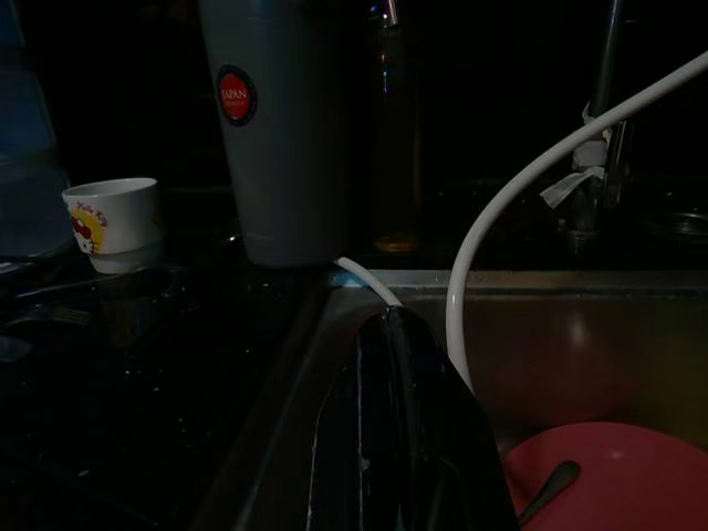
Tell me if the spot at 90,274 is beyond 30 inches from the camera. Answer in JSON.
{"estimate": false}

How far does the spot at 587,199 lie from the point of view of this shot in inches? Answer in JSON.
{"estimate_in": 17.1}

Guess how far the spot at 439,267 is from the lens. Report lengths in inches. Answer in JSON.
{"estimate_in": 18.1}

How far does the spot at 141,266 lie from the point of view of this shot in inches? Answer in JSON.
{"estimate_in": 18.0}

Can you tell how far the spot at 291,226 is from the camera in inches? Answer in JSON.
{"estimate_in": 16.8}

